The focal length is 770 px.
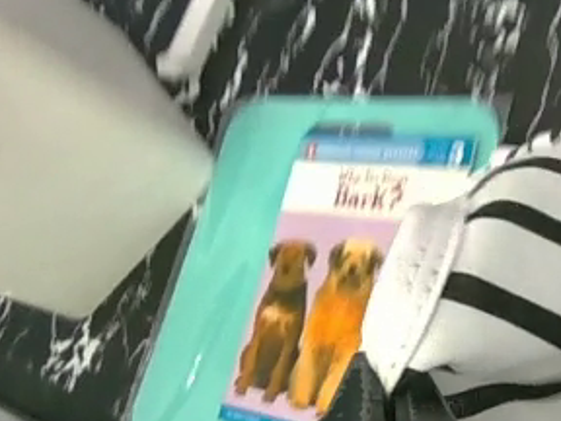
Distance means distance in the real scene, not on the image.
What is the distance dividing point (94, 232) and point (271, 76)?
0.196 m

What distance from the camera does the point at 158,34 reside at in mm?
791

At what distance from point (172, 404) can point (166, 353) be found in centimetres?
4.3

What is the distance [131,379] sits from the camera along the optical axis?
63.3cm

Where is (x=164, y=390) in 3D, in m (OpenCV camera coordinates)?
(-0.089, 0.141, 0.604)

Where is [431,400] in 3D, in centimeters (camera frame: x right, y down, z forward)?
(2.3, 2.9, 11.4)

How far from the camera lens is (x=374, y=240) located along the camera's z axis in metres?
0.539

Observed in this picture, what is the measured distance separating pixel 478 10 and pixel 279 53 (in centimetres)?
18.4

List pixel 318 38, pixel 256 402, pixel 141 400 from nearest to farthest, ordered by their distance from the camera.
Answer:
pixel 256 402
pixel 141 400
pixel 318 38

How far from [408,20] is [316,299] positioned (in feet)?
0.764

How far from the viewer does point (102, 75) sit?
61.1cm

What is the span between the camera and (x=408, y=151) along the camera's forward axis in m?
0.550

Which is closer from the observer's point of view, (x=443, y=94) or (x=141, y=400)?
(x=443, y=94)

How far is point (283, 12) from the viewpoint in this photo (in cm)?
69.6

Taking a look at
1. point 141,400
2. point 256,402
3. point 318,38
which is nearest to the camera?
point 256,402

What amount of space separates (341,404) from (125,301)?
578 millimetres

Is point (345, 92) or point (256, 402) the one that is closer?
point (256, 402)

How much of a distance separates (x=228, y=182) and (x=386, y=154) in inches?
5.91

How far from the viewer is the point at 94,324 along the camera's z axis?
2.250ft

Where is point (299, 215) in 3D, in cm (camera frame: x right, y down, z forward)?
(1.5, 0.4, 58.9)

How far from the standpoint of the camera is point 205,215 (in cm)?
65.2

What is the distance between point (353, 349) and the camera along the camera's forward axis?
1.687 ft
